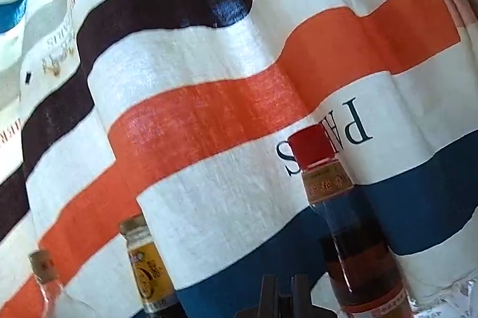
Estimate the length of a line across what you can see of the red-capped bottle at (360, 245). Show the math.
True size ≈ 5.6 cm
Edges: (325, 259), (384, 236)
Size in pixels = √((384 − 325)² + (259 − 236)²) = 63 px
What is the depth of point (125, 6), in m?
0.207
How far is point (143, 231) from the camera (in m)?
0.262
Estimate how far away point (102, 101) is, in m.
0.215
